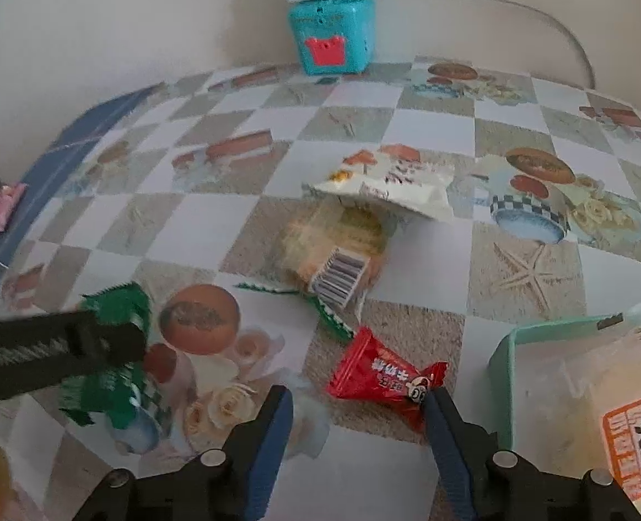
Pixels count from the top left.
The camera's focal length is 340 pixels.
What is the distance between the teal box at x=330, y=35 and the teal tray at x=504, y=363, measured point to point? (Unit: centimetres) No need to be exact. Number only.
33
Is it the teal box at x=330, y=35 or the small red candy packet at x=386, y=376 that's closer to the camera?
small red candy packet
Between the small red candy packet at x=386, y=376 and the cream snack bag at x=388, y=186, what's the distance? (Unit: centimetres) No need to be exact. Number only.
8
From where the camera sits, does pixel x=381, y=119 lie nearer than the teal tray at x=504, y=363? True or false?
false
camera distance: pixel x=508, y=457 less than the cream snack bag at x=388, y=186? True or false?
true
